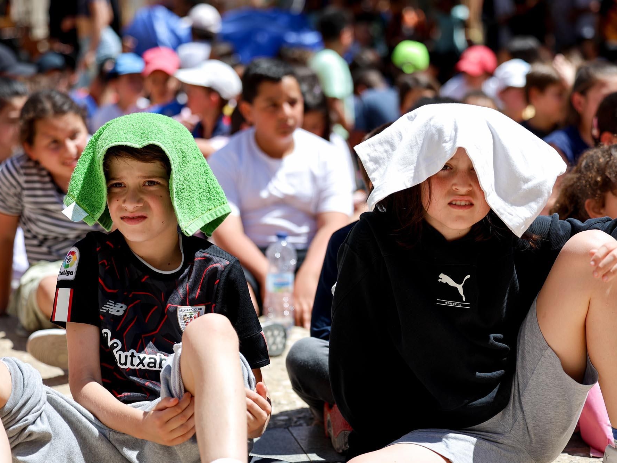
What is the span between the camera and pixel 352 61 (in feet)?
57.8

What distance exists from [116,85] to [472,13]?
7.76m

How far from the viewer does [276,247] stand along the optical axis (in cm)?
798

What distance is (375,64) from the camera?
17.2 m

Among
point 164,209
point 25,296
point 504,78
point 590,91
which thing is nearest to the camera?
point 164,209

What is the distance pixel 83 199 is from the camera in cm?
407

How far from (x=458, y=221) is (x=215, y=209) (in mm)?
736

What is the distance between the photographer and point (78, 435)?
3.82m

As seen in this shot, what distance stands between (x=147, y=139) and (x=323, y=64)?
32.5 feet

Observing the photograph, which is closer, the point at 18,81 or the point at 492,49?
the point at 18,81

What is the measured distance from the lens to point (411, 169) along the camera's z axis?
3.63 meters

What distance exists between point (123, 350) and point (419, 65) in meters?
12.4

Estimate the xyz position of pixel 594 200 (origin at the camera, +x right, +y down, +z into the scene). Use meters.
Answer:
(1.04, -0.11, 5.31)

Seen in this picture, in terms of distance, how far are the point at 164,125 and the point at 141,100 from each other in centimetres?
970

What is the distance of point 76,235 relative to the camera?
7131 mm

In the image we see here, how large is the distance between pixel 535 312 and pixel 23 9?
22.3 m

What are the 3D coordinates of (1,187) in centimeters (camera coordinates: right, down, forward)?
(-147, -21, 699)

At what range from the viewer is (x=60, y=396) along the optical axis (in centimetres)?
380

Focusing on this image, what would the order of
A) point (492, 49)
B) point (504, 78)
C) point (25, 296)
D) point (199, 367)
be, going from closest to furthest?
point (199, 367) → point (25, 296) → point (504, 78) → point (492, 49)

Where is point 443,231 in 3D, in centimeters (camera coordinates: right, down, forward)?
(36, 0, 392)

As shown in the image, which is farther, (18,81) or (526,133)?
(18,81)

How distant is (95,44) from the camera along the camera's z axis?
1709 cm

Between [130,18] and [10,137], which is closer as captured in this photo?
[10,137]
